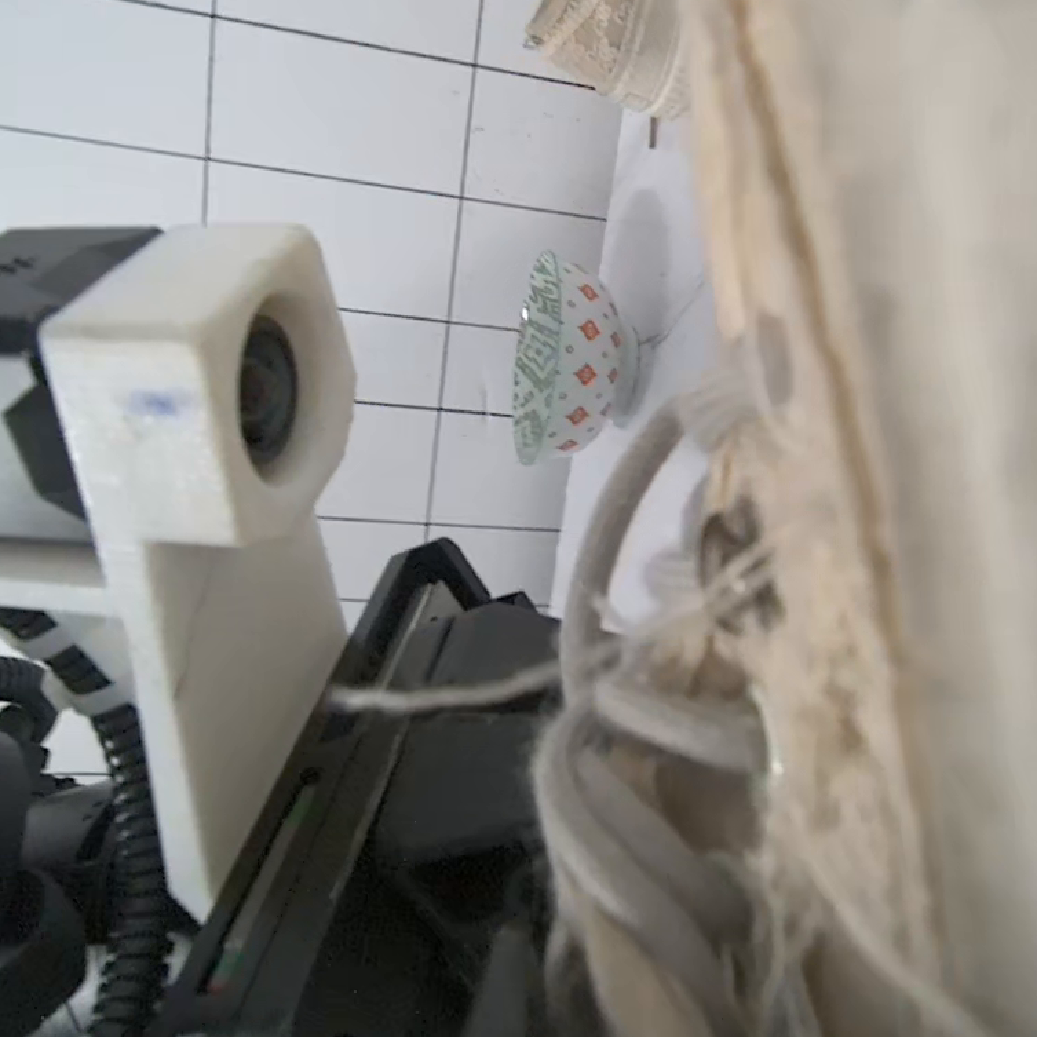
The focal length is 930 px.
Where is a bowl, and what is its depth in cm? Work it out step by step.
Pixel: (577, 340)
Endpoints: (515, 355), (638, 370)
Span in the image = √((638 − 515)² + (370 − 355)²) = 124 px
Real span ≈ 6.9 cm
Distance from the camera = focal length × real span ÷ span in the image = 930 × 6.9 ÷ 124 = 51.8 cm
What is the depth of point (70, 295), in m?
0.106
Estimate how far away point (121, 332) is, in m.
0.097
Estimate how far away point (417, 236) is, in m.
0.636
